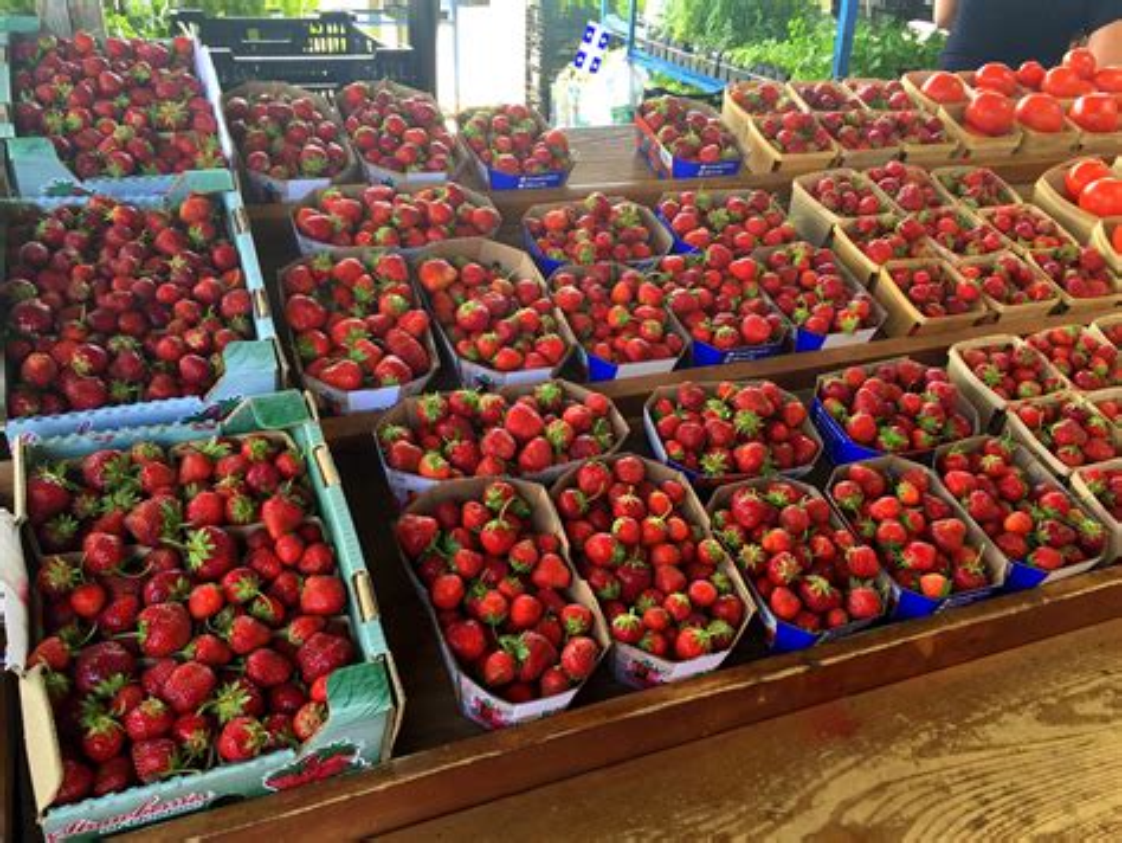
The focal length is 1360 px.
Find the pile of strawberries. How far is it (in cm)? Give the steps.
Location: (181, 609)
Edges: (157, 780), (209, 443)
Span in the image = sqrt((209 - 157)**2 + (780 - 443)**2) = 341 px
Real span ~ 26.7 cm
Depth = focal length * real span / span in the image = 1360 * 26.7 / 341 = 106.5 cm
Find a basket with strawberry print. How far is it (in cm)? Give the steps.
Location: (495, 434)
Edges: (379, 448), (623, 420)
Span in the image = sqrt((623 - 379)**2 + (448 - 420)**2) = 246 px
Real span ~ 23.2 cm
Depth = focal length * real span / span in the image = 1360 * 23.2 / 246 = 128.3 cm
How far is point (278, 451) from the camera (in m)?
1.193
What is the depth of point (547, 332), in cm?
143.8
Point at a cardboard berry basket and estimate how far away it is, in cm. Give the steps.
Location: (424, 484)
Edges: (379, 455), (623, 420)
Span in the image = sqrt((623 - 379)**2 + (455 - 420)**2) = 246 px
Real span ~ 22.6 cm
Depth = focal length * real span / span in the image = 1360 * 22.6 / 246 = 124.9 cm
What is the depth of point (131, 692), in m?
1.012
